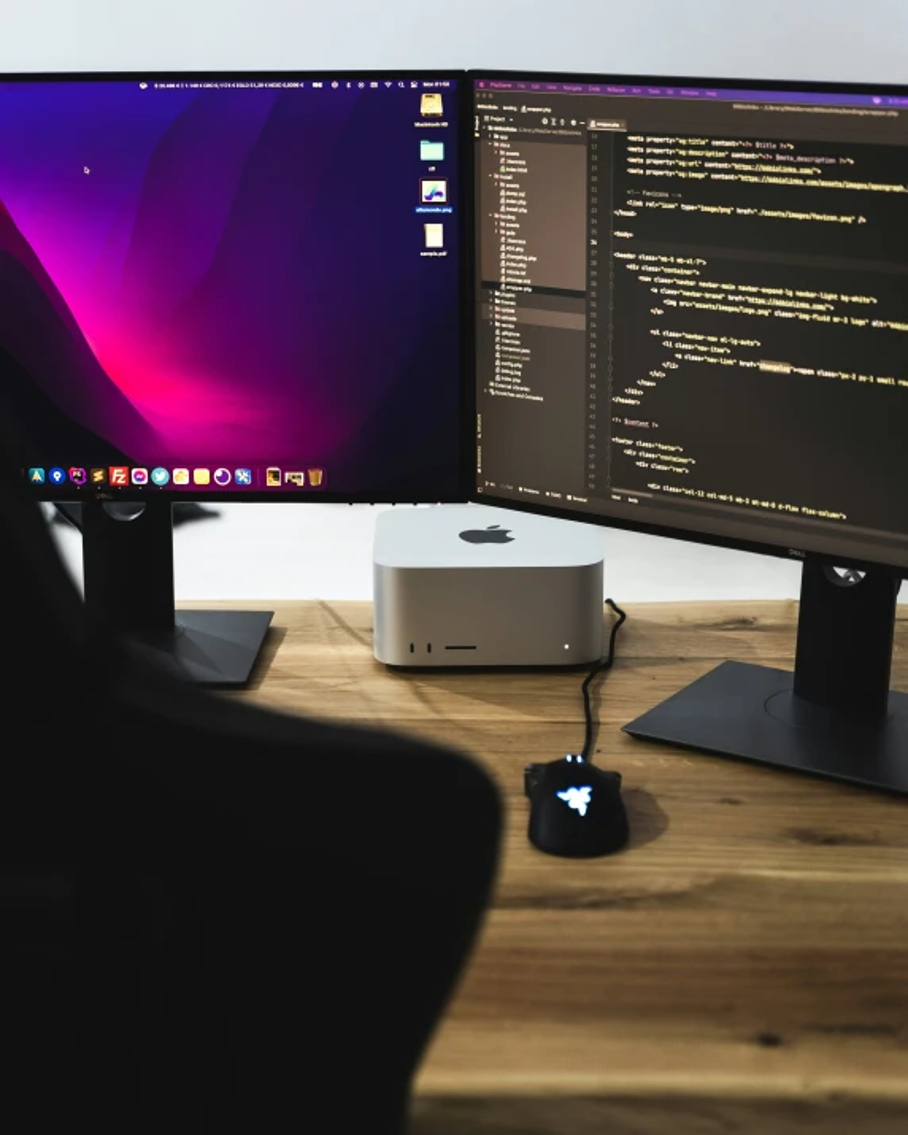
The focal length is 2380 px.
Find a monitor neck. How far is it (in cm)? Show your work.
Pixel: (845, 638)
Endpoints: (845, 713), (846, 572)
Apparent size = sqrt((846 - 845)^2 + (713 - 572)^2) = 141 px
True size: about 11.1 cm
Depth = focal length * true size / apparent size = 2380 * 11.1 / 141 = 187.4 cm
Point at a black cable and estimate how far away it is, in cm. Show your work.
Pixel: (597, 672)
Endpoints: (583, 757), (616, 604)
Apparent size = sqrt((616 - 583)^2 + (757 - 604)^2) = 157 px
True size: about 13.2 cm
Depth = focal length * true size / apparent size = 2380 * 13.2 / 157 = 200.1 cm
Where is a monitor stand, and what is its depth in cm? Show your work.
Pixel: (151, 597)
Endpoints: (83, 505), (242, 684)
Apparent size = sqrt((242 - 83)^2 + (684 - 505)^2) = 239 px
True size: about 20.5 cm
Depth = focal length * true size / apparent size = 2380 * 20.5 / 239 = 204.1 cm
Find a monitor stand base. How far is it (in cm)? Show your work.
Pixel: (205, 645)
Endpoints: (132, 648), (264, 640)
Apparent size = sqrt((264 - 132)^2 + (648 - 640)^2) = 132 px
True size: about 11.2 cm
Depth = focal length * true size / apparent size = 2380 * 11.2 / 132 = 201.9 cm
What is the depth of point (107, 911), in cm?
118.2
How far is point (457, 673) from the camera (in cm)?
198.4
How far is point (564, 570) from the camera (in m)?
1.970
